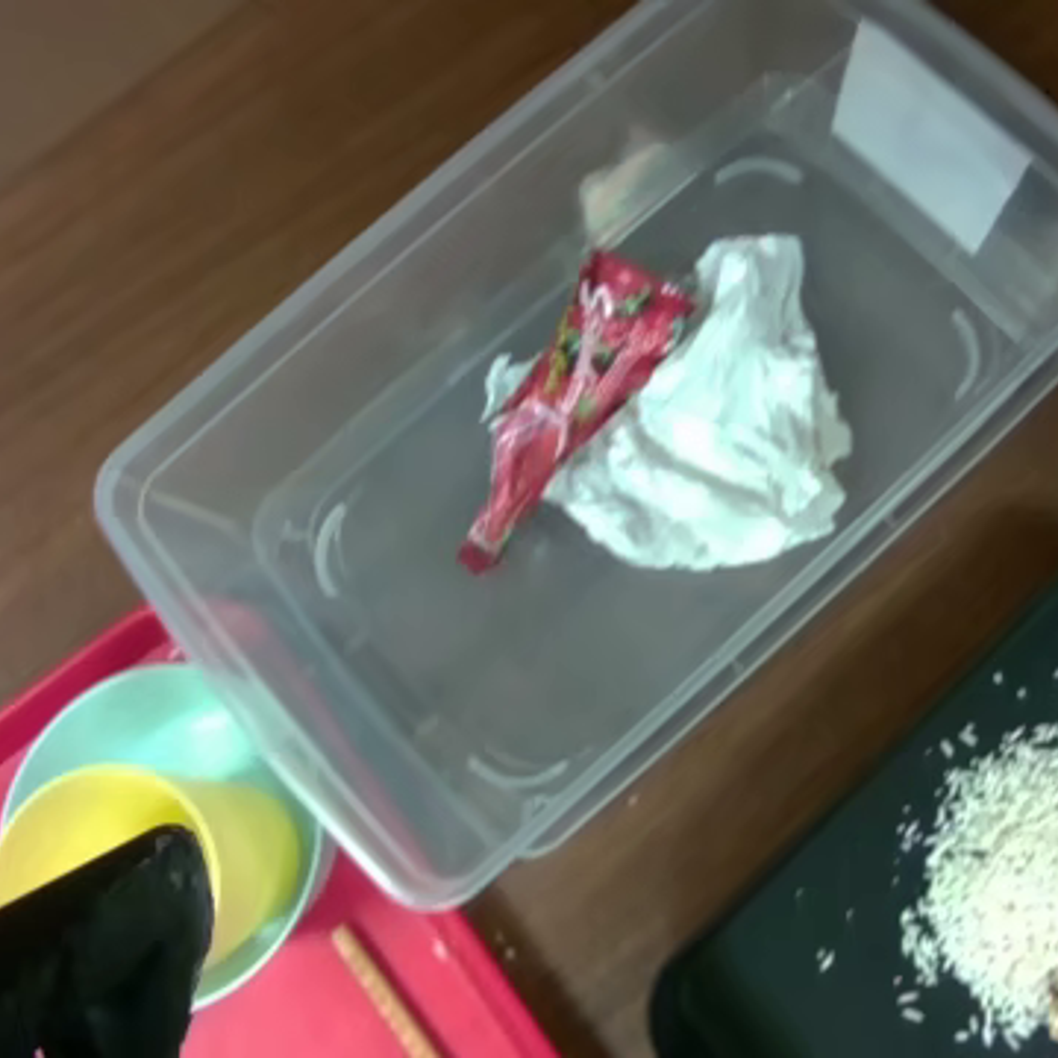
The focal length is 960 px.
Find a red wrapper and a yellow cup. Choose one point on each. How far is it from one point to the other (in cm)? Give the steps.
Red wrapper: pixel (618, 333), depth ~ 37.6 cm
Yellow cup: pixel (101, 803), depth ~ 33.1 cm
Offset across the image ~ 24.9 cm
Depth offset = 37.6 - 33.1 = 4.5 cm
Straight-line distance = sqrt(offset across the image**2 + depth offset**2) = sqrt(24.9**2 + 4.5**2) = 25.3 cm
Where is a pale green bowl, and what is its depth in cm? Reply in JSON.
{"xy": [148, 721], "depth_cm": 37.0}
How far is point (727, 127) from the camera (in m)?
0.426
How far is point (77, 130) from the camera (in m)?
0.469
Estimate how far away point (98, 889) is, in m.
0.077
